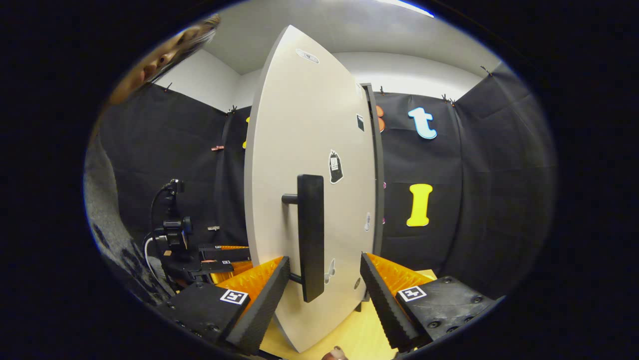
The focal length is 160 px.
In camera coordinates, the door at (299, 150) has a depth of 0.159m.
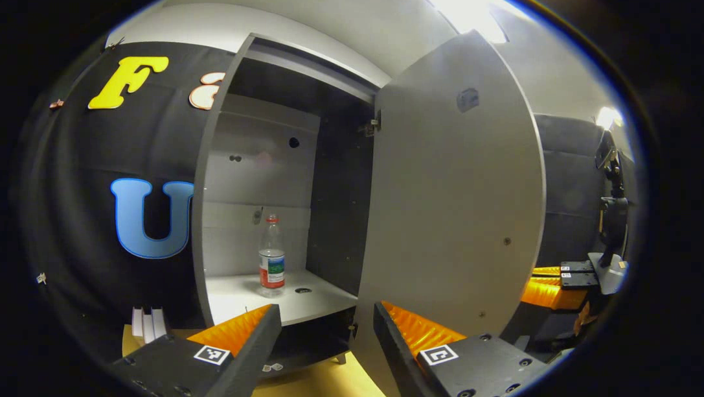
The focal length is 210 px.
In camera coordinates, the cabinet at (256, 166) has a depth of 0.546m.
